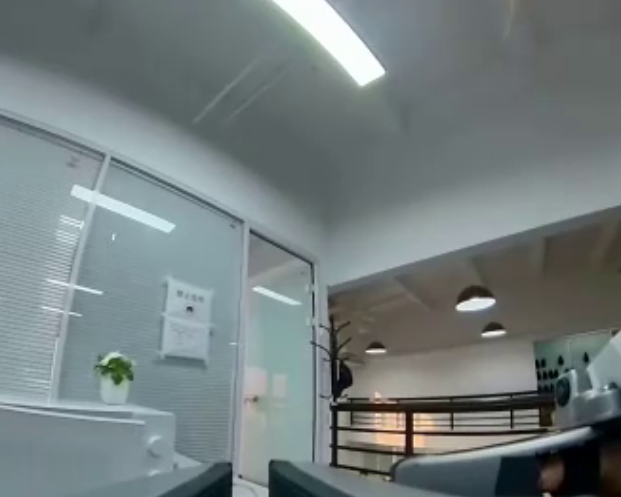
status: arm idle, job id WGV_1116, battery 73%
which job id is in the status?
WGV_1116
Depth estimate for the spot seen at <60, 433>, please.
Estimated at 0.27 meters.
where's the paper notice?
The notice is on the glass partition, left of the door.
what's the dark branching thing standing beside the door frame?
a coat rack
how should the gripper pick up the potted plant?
by the pot, gently, kept upright
Point <52, 162> vs point <383, 442>: is the first one nearer the camera?
Yes.
In this picture, how far from the camera is point <511, 237>?
It's roughly 2.05 meters from the lens.
